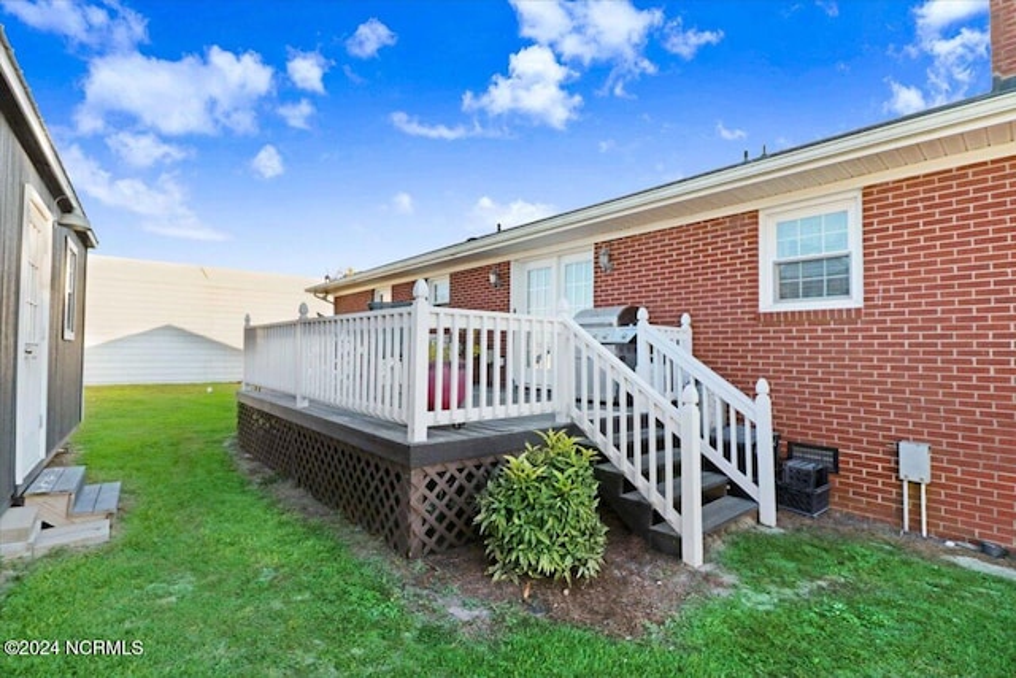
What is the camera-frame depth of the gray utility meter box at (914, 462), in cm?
415.4
